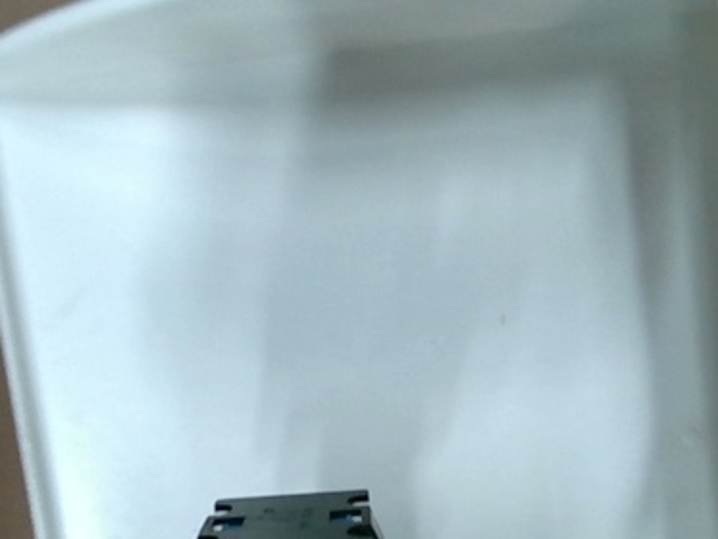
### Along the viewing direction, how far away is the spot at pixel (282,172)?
approximately 209mm

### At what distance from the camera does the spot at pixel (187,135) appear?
approximately 205mm

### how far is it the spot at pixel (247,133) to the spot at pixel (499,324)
approximately 90mm

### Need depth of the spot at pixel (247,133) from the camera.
approximately 207mm

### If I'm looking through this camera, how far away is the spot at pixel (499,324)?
approximately 216mm

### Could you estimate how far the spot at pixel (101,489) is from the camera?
approximately 204mm

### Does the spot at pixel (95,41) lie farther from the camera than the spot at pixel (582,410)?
nope

